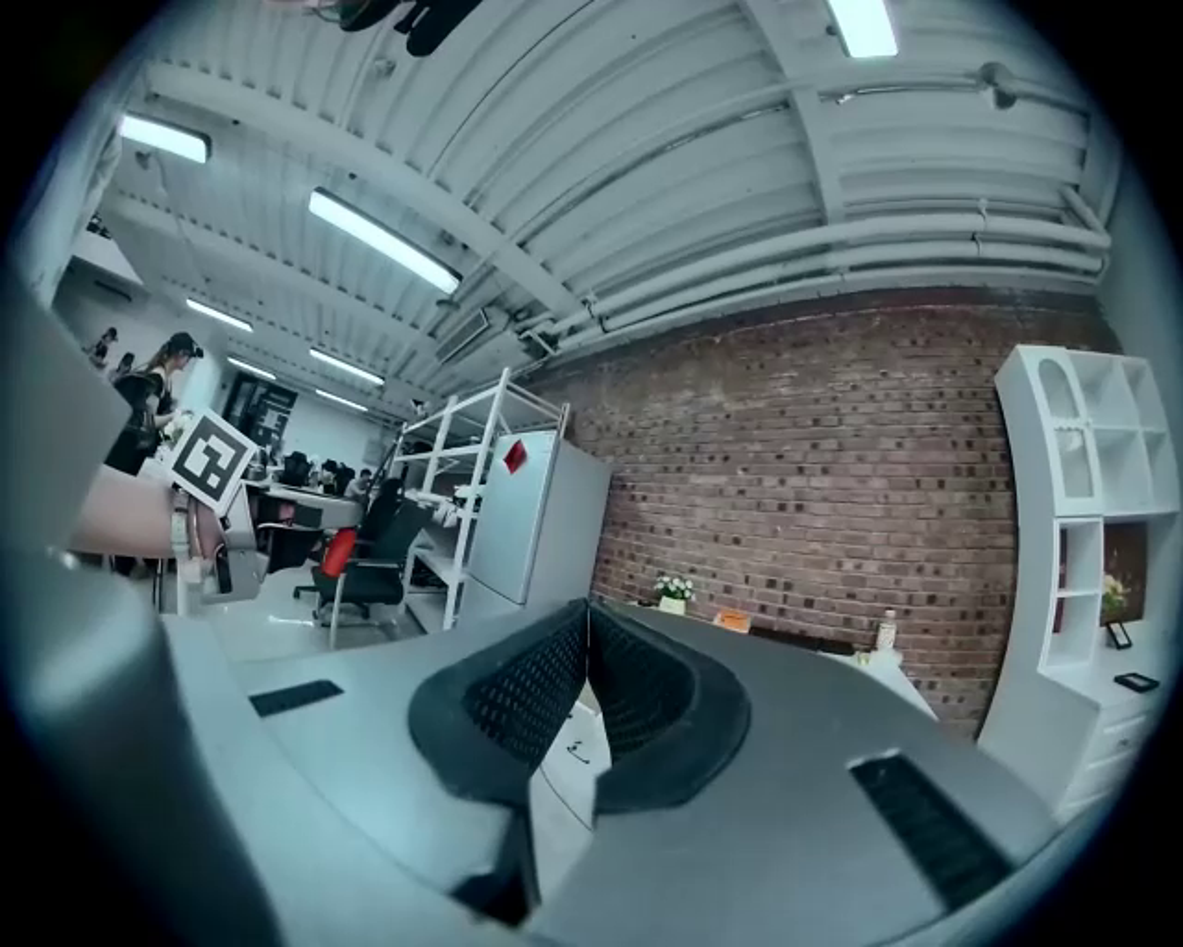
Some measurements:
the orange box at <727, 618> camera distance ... 1074 mm
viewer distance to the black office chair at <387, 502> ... 1813 mm
